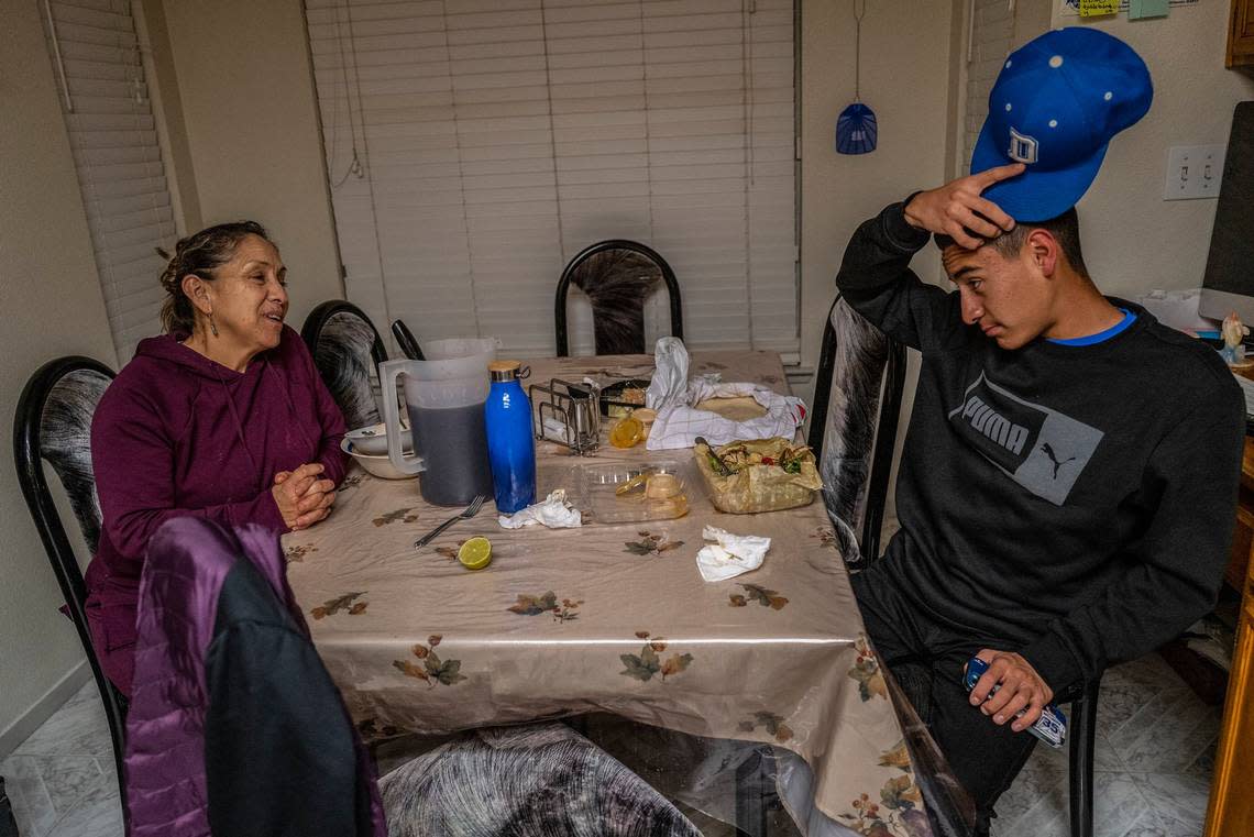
Looking through the camera, the blue baseball cap is about 1.68 m away.
The direct distance between the plastic pitcher at (x=442, y=419) and the blue baseball cap at (x=1058, y=117) works out to 0.98 m.
The camera sees the point at (x=453, y=441) at a depth of 1.94 m.
The camera is separated from the plastic pitcher by 1.92 m.
Taking depth into account, the plastic food container at (x=633, y=491) and the point at (x=222, y=341) are 0.76 m apart.
The real-world distance between the blue water bottle at (x=509, y=439) and the point at (x=453, y=441) is approximately 0.11 m.
